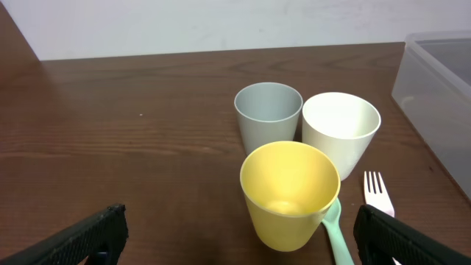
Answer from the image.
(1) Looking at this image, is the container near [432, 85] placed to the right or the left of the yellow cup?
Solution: Right
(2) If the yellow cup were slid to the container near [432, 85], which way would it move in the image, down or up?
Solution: Up
